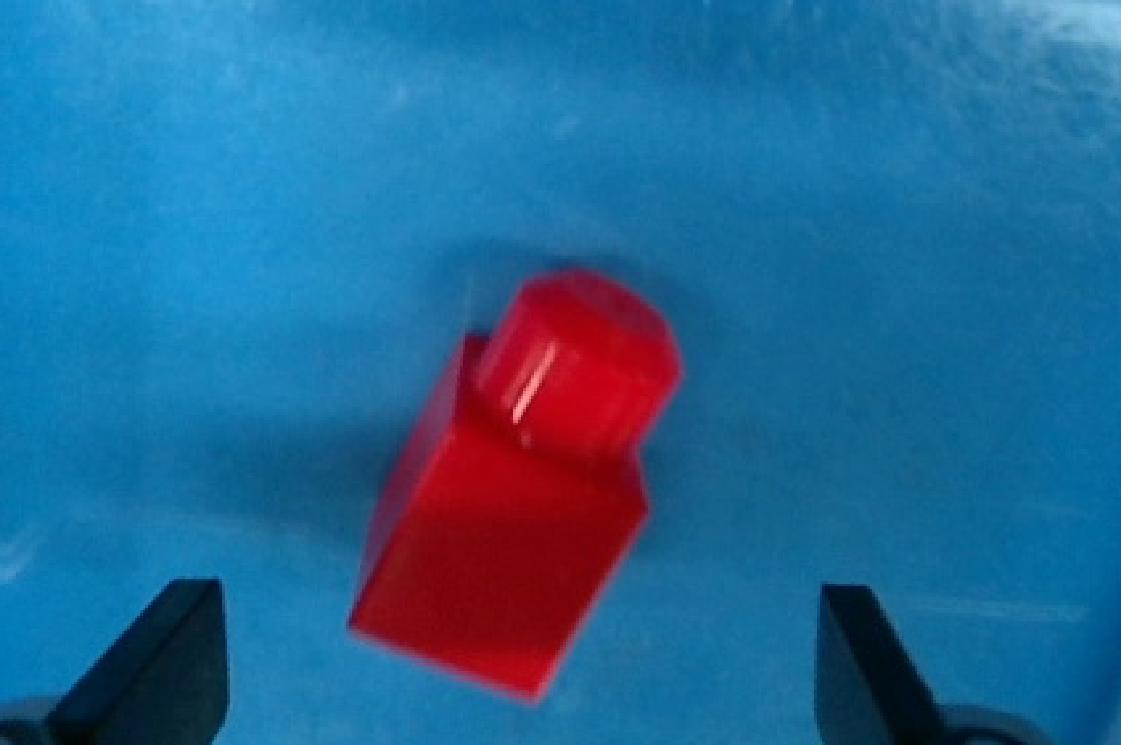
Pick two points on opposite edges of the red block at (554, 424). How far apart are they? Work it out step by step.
True size ~ 6.2 cm
Endpoints: (433, 661), (624, 290)
Size in pixels = sqrt((624 - 433)**2 + (661 - 290)**2) = 417 px
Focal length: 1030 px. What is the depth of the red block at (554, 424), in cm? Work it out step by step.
Depth = focal length * true size / size in pixels = 1030 * 6.2 / 417 = 15.3 cm
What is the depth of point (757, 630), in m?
0.187
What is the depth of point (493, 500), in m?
0.145
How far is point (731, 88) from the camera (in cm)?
15.4
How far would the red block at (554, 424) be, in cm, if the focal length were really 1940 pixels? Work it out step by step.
Depth = focal length * true size / size in pixels = 1940 * 6.2 / 417 = 28.8 cm
